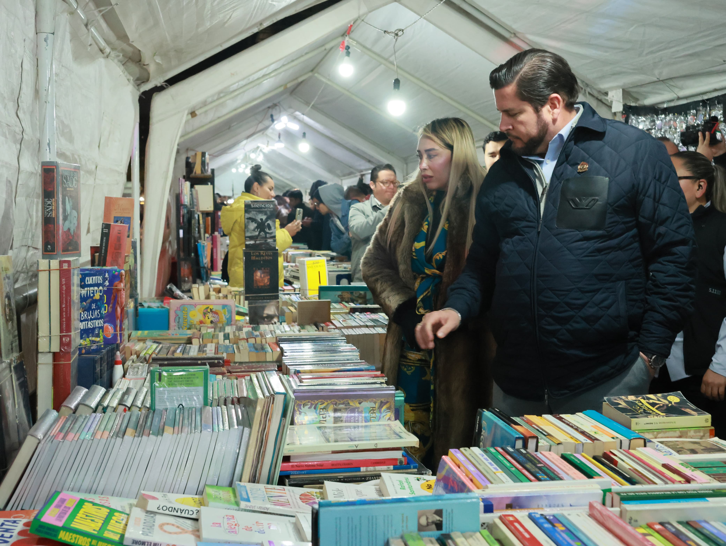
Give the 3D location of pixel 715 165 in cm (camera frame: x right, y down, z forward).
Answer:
(166, -51, 269)

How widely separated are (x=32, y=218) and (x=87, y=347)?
0.56 metres

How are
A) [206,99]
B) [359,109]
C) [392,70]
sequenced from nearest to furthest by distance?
[206,99] < [392,70] < [359,109]

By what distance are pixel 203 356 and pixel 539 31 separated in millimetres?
3509

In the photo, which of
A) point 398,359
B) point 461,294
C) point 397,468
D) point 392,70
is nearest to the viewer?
point 397,468

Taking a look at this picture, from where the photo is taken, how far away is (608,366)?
5.28ft

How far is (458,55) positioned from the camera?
5.68 meters

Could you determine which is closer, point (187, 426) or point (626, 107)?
point (187, 426)

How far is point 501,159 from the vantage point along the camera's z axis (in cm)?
185

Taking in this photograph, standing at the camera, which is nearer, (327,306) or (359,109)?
(327,306)

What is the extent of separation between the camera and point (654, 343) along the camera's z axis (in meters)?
1.55

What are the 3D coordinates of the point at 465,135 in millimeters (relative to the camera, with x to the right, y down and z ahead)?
(428, -576, 2395)

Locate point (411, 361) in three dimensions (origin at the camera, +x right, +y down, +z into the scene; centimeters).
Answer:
(22, 40, 260)

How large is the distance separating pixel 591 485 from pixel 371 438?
67cm

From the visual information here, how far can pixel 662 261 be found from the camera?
1572 mm

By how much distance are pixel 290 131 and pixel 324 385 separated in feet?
38.4

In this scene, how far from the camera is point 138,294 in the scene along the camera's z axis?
131 inches

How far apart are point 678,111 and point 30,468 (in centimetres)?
437

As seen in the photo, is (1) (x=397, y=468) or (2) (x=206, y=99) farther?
(2) (x=206, y=99)

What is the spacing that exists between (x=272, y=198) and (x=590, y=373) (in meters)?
4.32

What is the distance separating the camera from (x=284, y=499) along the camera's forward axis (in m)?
1.31

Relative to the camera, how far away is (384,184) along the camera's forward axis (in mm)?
4238

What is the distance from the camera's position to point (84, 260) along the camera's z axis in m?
2.75
